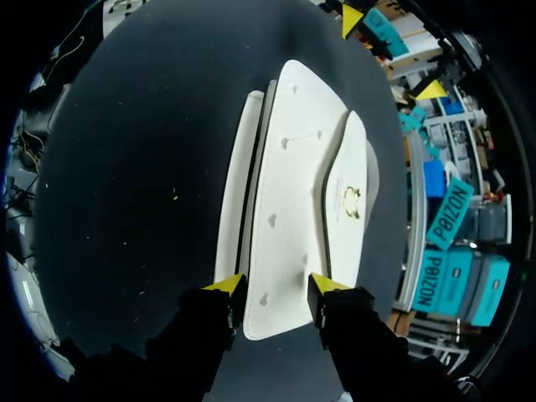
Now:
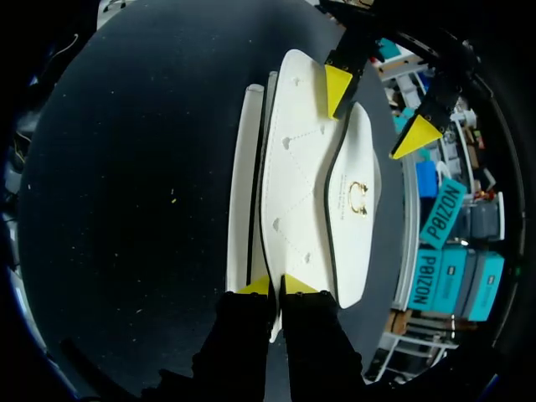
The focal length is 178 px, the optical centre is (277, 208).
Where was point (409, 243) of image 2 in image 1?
[416, 243]
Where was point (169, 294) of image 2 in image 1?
[169, 280]
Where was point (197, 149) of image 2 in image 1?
[196, 151]
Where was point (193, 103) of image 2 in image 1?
[192, 109]
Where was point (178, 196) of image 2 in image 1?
[179, 193]
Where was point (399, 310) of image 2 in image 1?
[403, 311]
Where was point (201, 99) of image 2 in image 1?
[200, 105]
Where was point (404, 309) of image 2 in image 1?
[408, 310]
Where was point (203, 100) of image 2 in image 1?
[202, 105]
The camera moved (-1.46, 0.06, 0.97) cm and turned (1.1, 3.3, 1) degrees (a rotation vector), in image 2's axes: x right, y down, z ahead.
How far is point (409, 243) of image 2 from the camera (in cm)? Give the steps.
Same point in image 1: (416, 243)
Lens distortion: too large to triangulate
Estimated depth: about 72.3 cm
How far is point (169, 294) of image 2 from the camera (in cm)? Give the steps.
Same point in image 1: (169, 280)
Lens distortion: too large to triangulate
Estimated depth: about 9.4 cm
